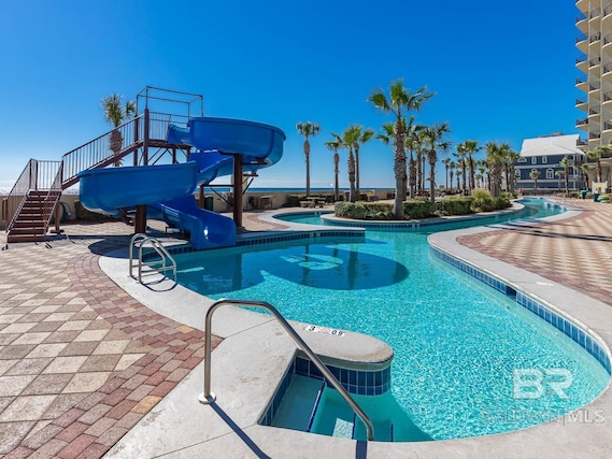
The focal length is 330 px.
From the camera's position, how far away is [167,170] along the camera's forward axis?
10108 mm

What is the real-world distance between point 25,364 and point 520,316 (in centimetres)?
674

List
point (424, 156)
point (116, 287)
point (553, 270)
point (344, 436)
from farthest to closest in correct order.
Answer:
point (424, 156) → point (553, 270) → point (116, 287) → point (344, 436)

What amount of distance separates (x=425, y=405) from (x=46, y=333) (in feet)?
14.3

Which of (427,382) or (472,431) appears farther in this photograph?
(427,382)

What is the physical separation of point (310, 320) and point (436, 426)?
8.61 ft

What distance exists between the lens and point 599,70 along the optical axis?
39928 mm

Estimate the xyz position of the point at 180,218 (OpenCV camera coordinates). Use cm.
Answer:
(-443, -38, 1173)

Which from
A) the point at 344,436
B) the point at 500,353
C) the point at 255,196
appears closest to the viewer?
the point at 344,436

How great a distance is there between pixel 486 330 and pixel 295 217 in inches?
758

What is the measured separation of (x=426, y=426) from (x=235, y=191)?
11.5 m

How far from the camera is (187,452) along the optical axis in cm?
208

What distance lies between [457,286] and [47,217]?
13.0 metres

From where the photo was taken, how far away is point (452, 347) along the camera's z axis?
4521 millimetres

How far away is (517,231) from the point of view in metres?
14.2

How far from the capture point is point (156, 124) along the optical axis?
12469 millimetres

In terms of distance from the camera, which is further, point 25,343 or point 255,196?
point 255,196

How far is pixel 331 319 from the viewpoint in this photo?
215 inches

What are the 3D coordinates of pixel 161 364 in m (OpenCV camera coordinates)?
(-1.38, 1.30, 3.20)

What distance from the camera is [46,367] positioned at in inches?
126

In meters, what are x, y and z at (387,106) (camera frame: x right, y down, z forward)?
(4.47, -6.70, 18.18)

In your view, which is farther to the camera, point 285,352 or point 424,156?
point 424,156

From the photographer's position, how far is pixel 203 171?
13.0 meters
